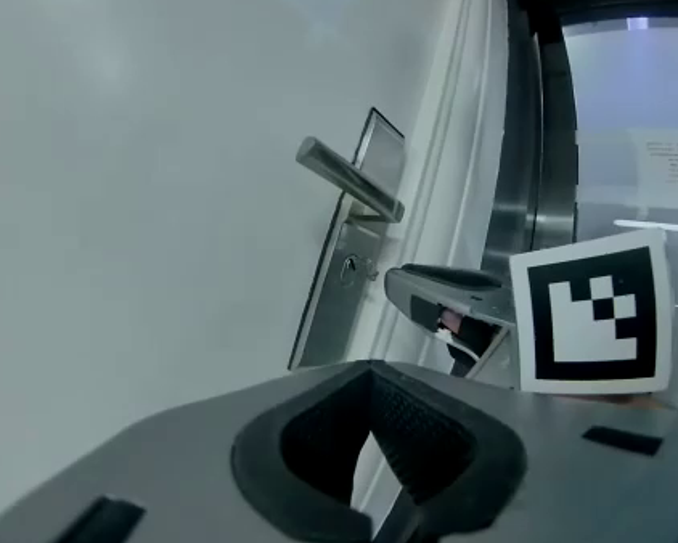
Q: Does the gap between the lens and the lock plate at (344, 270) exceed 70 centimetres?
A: No
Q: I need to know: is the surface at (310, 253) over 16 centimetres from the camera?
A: Yes
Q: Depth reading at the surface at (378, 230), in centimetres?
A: 29.3
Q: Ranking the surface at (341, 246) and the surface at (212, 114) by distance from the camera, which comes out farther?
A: surface at (341, 246)
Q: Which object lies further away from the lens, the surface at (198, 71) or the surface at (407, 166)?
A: surface at (407, 166)
